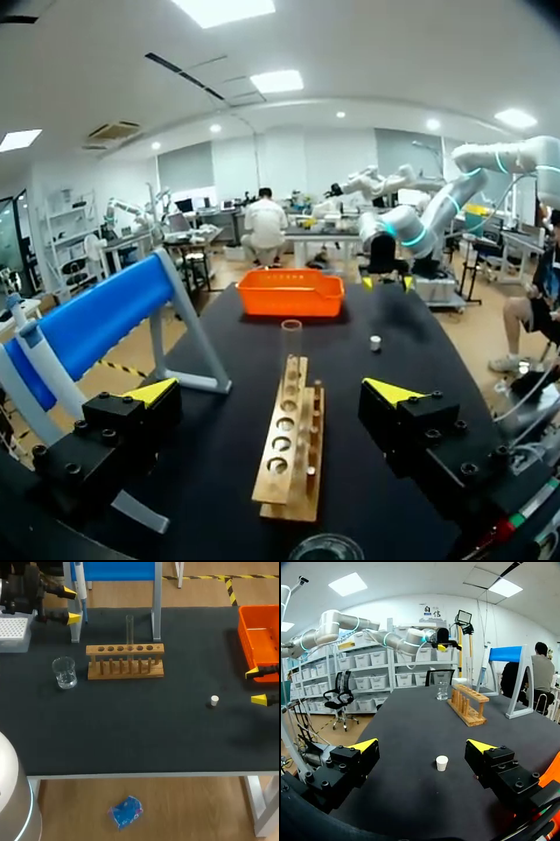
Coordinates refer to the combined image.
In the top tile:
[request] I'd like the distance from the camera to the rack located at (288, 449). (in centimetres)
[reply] ~22.5 cm
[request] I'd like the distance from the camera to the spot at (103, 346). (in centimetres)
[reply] ~20.9 cm
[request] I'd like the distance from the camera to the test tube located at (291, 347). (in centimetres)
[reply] ~45.2 cm
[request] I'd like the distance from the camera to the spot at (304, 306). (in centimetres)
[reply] ~66.3 cm
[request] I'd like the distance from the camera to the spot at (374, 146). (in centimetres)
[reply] ~455.1 cm
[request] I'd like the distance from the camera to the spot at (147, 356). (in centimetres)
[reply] ~171.4 cm
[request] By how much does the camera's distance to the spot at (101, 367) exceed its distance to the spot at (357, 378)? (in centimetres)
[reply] ~108.9 cm
